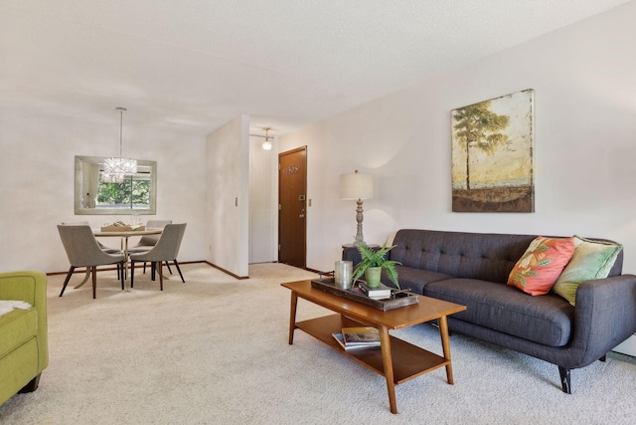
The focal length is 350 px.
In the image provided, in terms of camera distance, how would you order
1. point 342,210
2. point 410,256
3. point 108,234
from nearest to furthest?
point 410,256 → point 108,234 → point 342,210

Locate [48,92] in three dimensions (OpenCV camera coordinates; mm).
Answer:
(-3043, -1356, 3910)

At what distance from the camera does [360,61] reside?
3137mm

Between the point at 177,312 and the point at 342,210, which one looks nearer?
the point at 177,312

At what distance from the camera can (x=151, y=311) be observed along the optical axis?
3.29 metres

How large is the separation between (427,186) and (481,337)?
171 cm

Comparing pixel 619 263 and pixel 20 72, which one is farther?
pixel 20 72

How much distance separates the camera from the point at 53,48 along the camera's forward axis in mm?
2863

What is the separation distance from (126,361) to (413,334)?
2014mm

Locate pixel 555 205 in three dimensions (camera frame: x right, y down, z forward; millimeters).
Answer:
(1787, -52, 2613)

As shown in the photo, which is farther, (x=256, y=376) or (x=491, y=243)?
(x=491, y=243)

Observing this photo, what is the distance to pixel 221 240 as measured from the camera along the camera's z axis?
5527mm

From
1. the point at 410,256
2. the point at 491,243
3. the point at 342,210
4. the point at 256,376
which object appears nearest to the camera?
the point at 256,376

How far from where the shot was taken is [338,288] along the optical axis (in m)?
2.17

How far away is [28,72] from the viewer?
3.35 meters

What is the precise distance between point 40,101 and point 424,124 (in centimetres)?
457

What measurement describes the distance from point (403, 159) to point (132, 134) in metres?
4.40

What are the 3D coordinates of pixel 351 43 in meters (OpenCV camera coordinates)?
(0.27, -1.37, 2.80)

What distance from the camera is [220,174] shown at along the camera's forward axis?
221 inches

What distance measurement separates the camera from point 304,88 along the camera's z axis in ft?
12.5

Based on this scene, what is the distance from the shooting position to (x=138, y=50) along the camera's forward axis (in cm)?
289

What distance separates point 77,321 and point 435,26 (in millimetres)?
3731

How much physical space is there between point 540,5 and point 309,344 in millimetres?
2771
